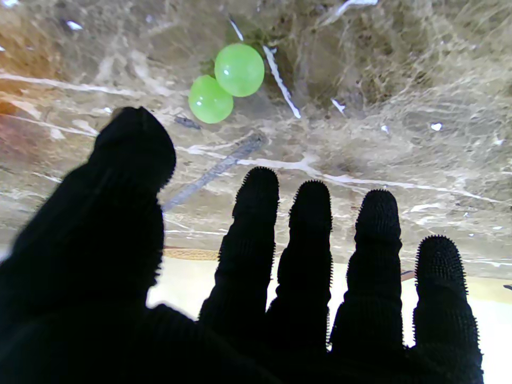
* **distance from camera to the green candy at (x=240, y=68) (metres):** 0.110
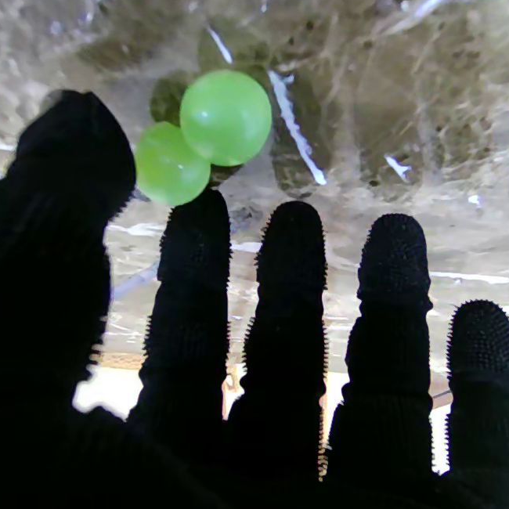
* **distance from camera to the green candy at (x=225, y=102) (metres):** 0.085
